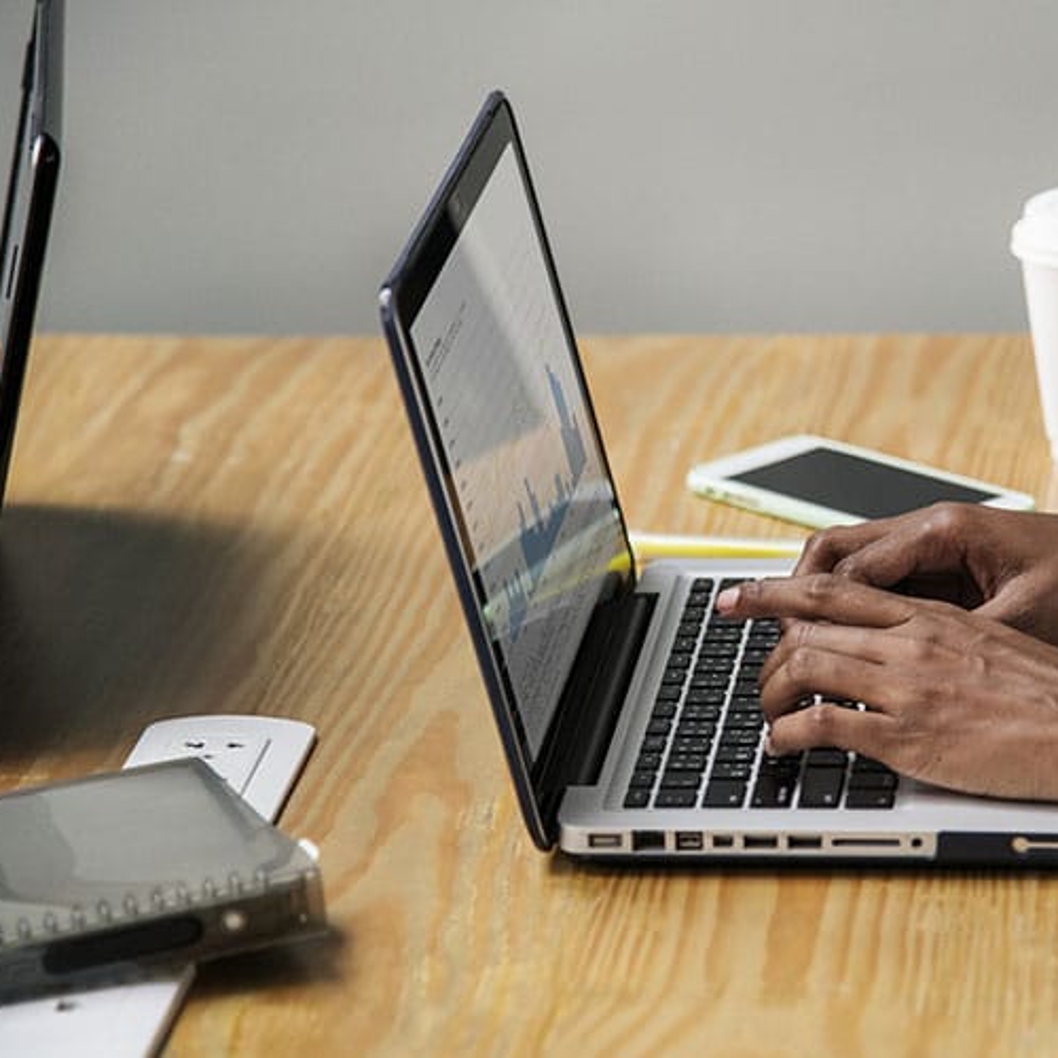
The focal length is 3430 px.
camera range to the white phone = 135.4 centimetres
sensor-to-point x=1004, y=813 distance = 106.6 centimetres
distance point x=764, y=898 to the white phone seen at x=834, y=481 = 32.5 centimetres
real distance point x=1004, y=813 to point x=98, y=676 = 35.8 centimetres
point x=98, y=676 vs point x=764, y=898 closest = point x=764, y=898
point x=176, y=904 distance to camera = 102.6 centimetres
